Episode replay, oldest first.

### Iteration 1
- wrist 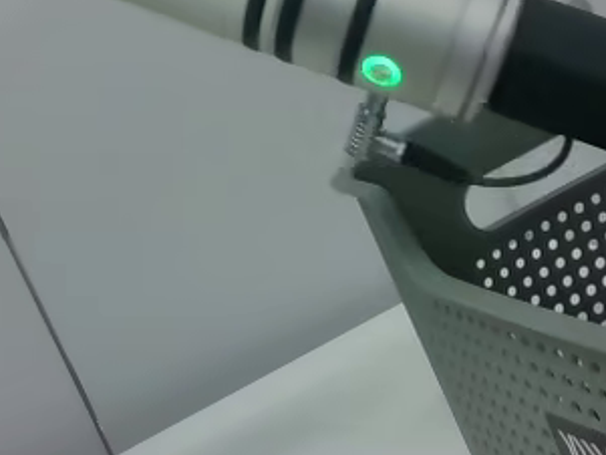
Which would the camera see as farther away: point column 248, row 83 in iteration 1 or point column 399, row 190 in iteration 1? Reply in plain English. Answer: Checking point column 248, row 83 in iteration 1 against point column 399, row 190 in iteration 1, the farther from the camera turns out to be point column 248, row 83 in iteration 1.
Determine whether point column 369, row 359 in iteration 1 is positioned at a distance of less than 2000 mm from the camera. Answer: yes

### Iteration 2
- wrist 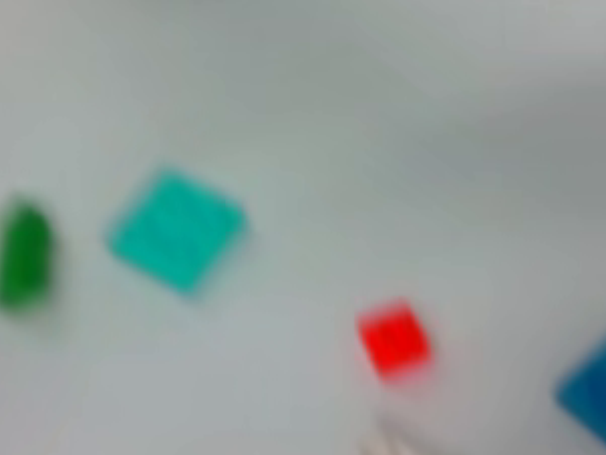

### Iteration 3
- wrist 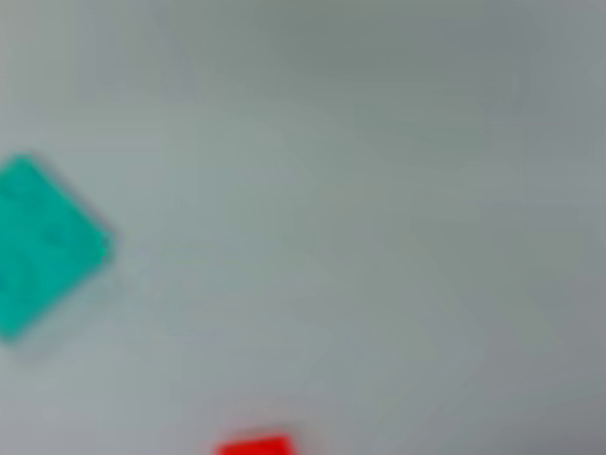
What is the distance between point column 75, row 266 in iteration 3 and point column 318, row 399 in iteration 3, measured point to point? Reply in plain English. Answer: The distance of point column 75, row 266 in iteration 3 from point column 318, row 399 in iteration 3 is about 61 mm.
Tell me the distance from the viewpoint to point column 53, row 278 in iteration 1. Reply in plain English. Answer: Along the camera's viewing axis, point column 53, row 278 in iteration 1 is 883 mm out.

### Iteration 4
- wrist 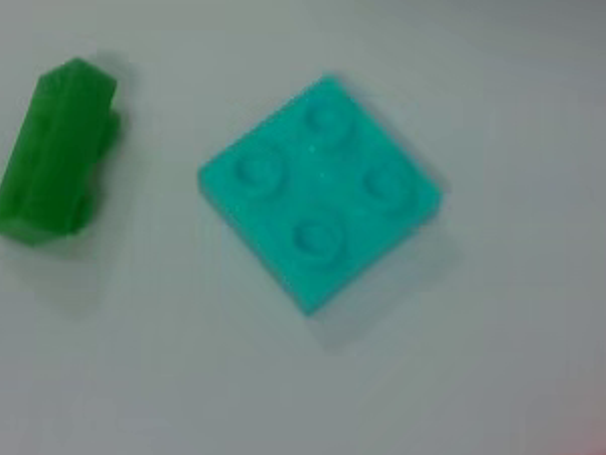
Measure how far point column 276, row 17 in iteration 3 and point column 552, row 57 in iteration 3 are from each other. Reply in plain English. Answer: Point column 276, row 17 in iteration 3 and point column 552, row 57 in iteration 3 sit about 69 mm from each other.

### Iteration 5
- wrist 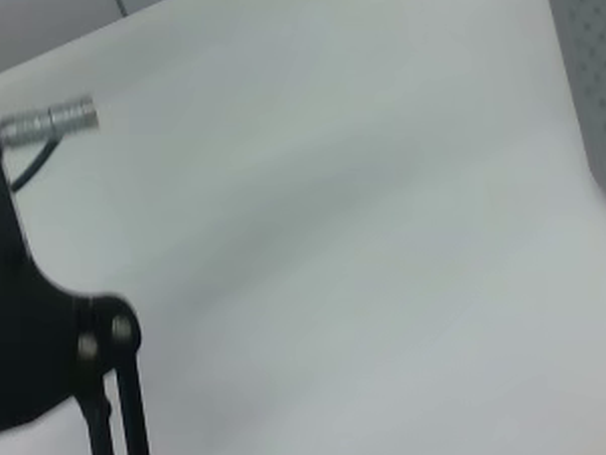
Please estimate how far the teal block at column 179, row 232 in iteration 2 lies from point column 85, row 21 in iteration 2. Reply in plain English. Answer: In the real scene, the teal block at column 179, row 232 in iteration 2 and point column 85, row 21 in iteration 2 are separated by 97 mm, point to point.
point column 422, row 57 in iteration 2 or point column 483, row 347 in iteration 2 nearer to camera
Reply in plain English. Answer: Of the two, point column 422, row 57 in iteration 2 and point column 483, row 347 in iteration 2, the one nearest the camera is point column 483, row 347 in iteration 2.
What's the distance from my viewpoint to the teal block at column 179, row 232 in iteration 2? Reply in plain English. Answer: The camera's distance to the teal block at column 179, row 232 in iteration 2 comes out to 357 mm.
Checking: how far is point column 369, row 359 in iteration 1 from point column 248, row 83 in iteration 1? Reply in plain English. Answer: The 3D distance between point column 369, row 359 in iteration 1 and point column 248, row 83 in iteration 1 comes to 221 mm.
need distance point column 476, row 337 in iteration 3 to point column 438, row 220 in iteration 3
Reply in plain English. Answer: In the real scene, point column 476, row 337 in iteration 3 and point column 438, row 220 in iteration 3 are separated by 29 mm, point to point.
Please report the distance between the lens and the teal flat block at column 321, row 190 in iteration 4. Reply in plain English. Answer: In camera coordinates, the teal flat block at column 321, row 190 in iteration 4 has a depth of 216 mm.
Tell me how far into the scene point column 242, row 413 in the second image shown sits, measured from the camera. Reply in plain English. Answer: From the lens, point column 242, row 413 in the second image shown is about 333 mm away.
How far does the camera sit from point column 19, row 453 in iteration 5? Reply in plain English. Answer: The estimated depth of point column 19, row 453 in iteration 5 from the camera is 461 mm.
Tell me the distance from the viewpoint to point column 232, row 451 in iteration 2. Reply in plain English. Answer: Along the camera's viewing axis, point column 232, row 451 in iteration 2 is 327 mm out.
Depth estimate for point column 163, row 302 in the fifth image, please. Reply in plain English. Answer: In camera coordinates, point column 163, row 302 in the fifth image has a depth of 505 mm.
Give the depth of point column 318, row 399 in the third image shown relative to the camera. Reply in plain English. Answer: Point column 318, row 399 in the third image shown is at a depth of 265 mm.
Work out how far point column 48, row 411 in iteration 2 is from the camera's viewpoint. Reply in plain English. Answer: In camera coordinates, point column 48, row 411 in iteration 2 has a depth of 338 mm.
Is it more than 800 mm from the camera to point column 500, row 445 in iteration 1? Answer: no
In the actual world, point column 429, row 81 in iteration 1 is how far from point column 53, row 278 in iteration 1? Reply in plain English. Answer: The distance from point column 429, row 81 in iteration 1 to point column 53, row 278 in iteration 1 is 490 mm.
